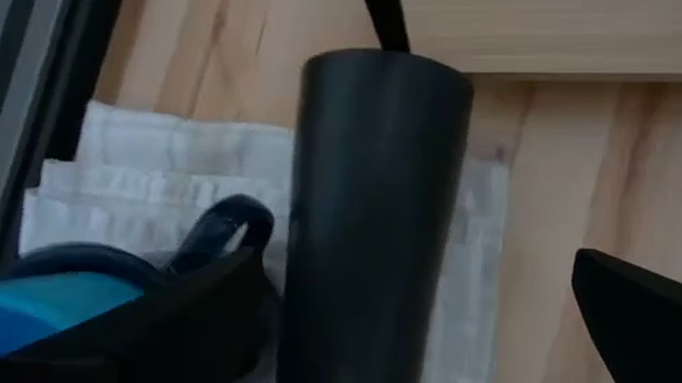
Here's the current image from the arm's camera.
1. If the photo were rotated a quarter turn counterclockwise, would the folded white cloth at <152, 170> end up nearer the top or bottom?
Bottom
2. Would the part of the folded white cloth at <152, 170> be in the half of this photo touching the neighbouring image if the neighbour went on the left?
Yes
